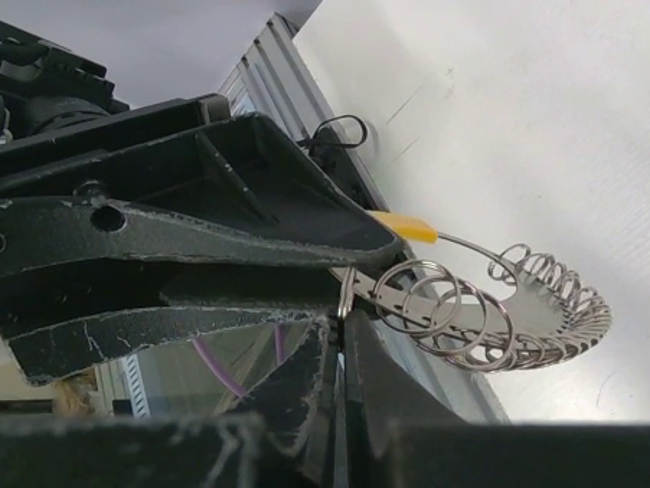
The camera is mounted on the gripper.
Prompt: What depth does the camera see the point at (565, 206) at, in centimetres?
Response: It's about 41.5 centimetres away.

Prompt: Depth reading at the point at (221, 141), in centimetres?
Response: About 18.9 centimetres from the camera.

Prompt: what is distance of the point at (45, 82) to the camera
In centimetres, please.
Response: The camera is 27.5 centimetres from the point at (45, 82).

